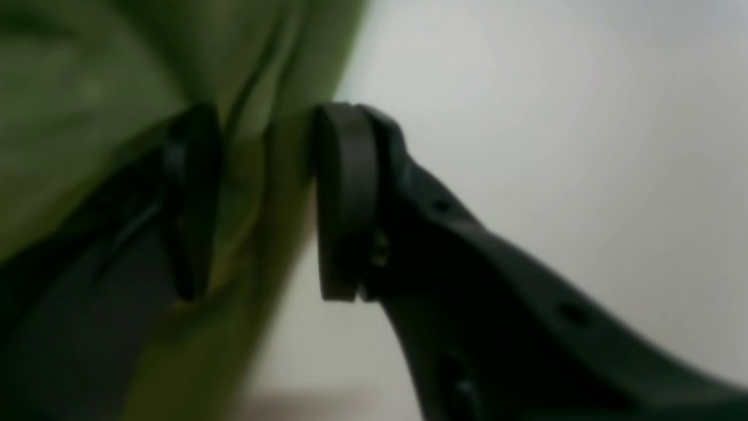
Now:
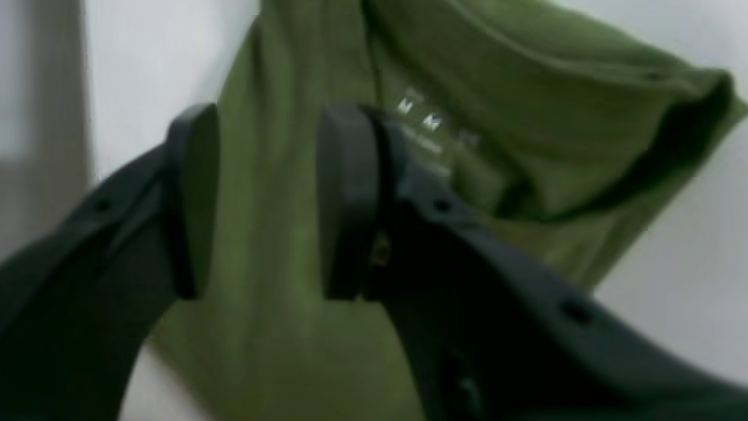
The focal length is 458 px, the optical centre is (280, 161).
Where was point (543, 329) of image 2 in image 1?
on the gripper
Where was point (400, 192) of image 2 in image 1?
on the gripper
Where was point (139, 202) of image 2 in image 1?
on the gripper
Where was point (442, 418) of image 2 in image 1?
on the gripper
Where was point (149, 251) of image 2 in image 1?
on the gripper
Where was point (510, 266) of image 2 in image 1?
on the gripper
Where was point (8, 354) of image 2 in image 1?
on the gripper
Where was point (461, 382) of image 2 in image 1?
on the gripper
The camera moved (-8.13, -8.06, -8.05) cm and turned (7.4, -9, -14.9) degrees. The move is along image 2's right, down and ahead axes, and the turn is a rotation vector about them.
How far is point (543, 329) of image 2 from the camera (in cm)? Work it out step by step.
In image 1: it moves with the camera, so can't triangulate
Depth ≈ 5.6 cm
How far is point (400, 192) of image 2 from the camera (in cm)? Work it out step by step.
In image 1: it moves with the camera, so can't triangulate
Depth ≈ 8.4 cm
